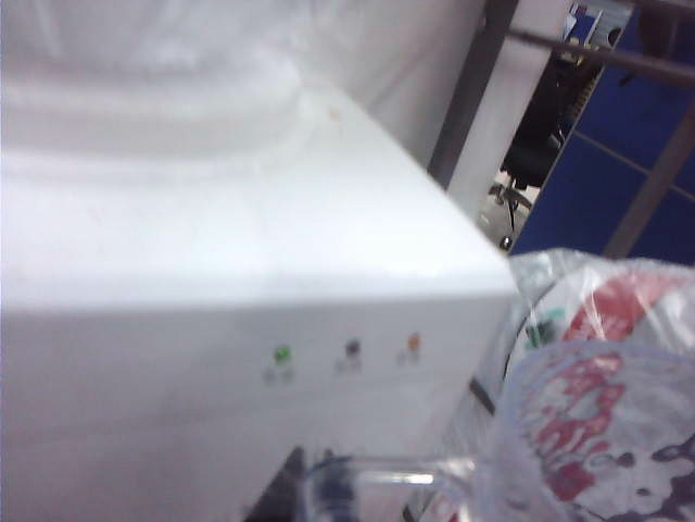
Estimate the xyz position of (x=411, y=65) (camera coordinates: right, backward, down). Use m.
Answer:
(0.048, -0.435, -0.173)

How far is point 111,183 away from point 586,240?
1614 millimetres

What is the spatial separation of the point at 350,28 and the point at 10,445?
1.204 feet

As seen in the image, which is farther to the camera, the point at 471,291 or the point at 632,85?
the point at 632,85

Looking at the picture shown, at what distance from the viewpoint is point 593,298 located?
1.409 ft

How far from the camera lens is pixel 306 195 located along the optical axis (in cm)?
18.7

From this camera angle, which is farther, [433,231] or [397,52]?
[397,52]

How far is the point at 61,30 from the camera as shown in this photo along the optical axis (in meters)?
0.144

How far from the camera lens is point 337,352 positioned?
0.158 metres

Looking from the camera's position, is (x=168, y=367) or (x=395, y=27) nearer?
(x=168, y=367)

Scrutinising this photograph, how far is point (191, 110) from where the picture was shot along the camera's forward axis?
17.4cm

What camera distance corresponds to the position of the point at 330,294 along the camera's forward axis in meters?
0.147

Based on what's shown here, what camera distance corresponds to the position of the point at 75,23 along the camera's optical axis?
142mm

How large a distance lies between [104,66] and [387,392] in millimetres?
147

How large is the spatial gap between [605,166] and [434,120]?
4.050 ft

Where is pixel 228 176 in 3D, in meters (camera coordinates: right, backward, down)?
(-0.047, -0.179, -0.031)

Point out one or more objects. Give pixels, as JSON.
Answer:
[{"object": "plastic mug", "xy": [591, 434]}]

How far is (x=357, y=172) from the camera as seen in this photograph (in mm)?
220
